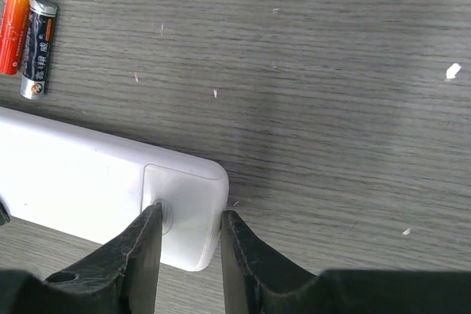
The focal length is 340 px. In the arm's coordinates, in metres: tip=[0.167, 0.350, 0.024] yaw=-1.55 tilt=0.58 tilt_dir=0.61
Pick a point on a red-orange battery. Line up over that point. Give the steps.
Red-orange battery: at (16, 32)
Going straight down, the gripper lands at: (190, 216)
Error right in the picture ≈ -0.079 m
Error up in the picture ≈ 0.074 m
Picture right, in the arm's axes = (cos(yaw), sin(yaw)) = (cos(-1.55), sin(-1.55)) = (0.021, -1.000)
Picture up, in the arm's axes = (-sin(yaw), cos(yaw)) = (1.000, 0.021)
Move = error right · picture right + error up · picture up = -0.079 · (0.021, -1.000) + 0.074 · (1.000, 0.021) = (0.072, 0.081) m
Target = tip + move = (0.167, 0.350) + (0.072, 0.081) = (0.239, 0.431) m
Length of the move = √(0.072² + 0.081²) = 0.108 m
Lined up before moving (within 0.02 m)? 0.108 ≥ 0.02, so no
